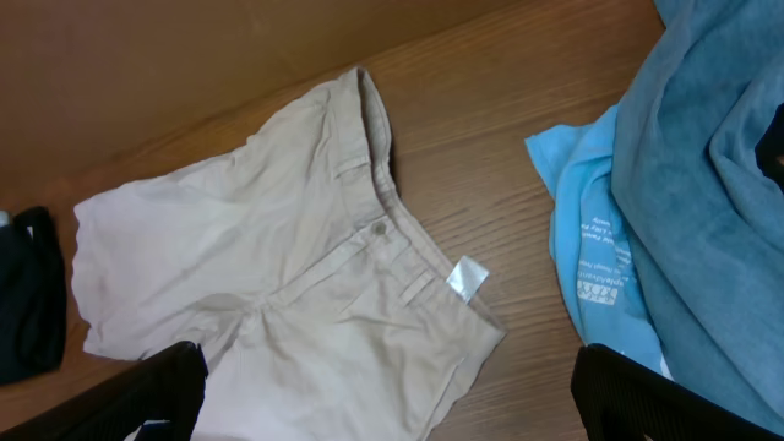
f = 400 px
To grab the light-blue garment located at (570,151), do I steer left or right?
Right!
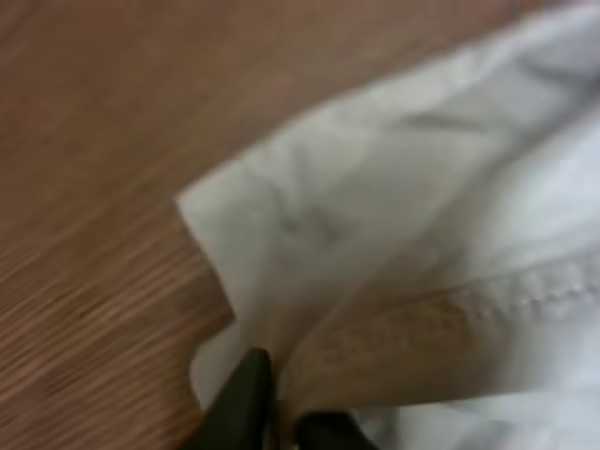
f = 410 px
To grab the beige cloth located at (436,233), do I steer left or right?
Right!
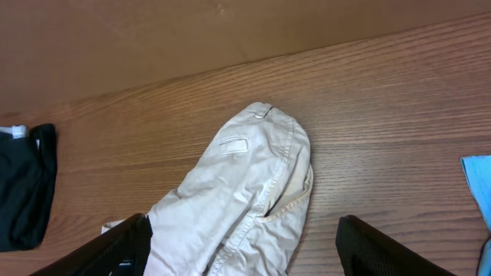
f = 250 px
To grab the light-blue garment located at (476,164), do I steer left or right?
Right!
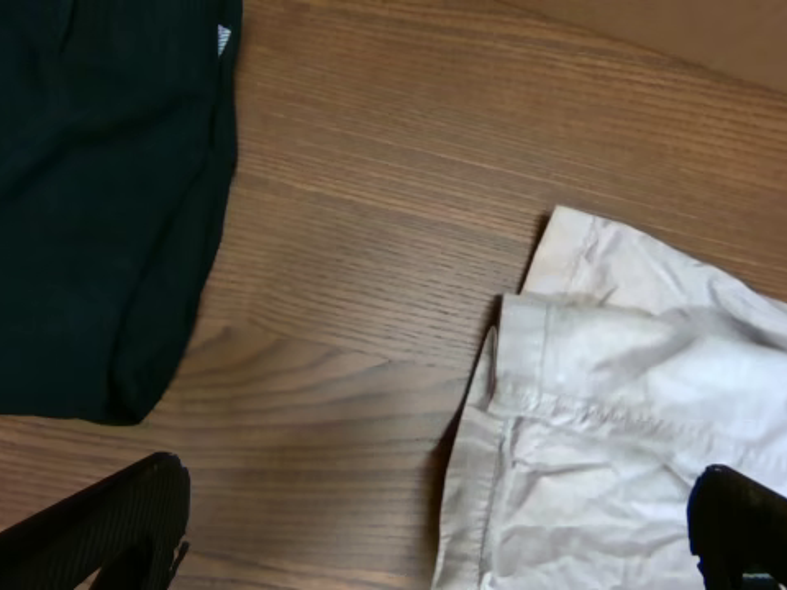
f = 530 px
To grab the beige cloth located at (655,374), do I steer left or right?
Right!
